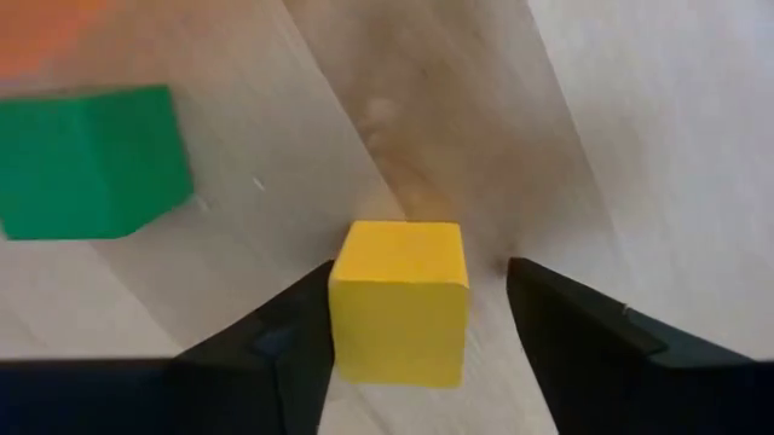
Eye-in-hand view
gripper opening for the small yellow cube near (399, 299) = 30 millimetres.
depth to the green cube near (93, 163) = 78 millimetres.
the small yellow cube near (399, 299) z distance from camera = 82 millimetres.
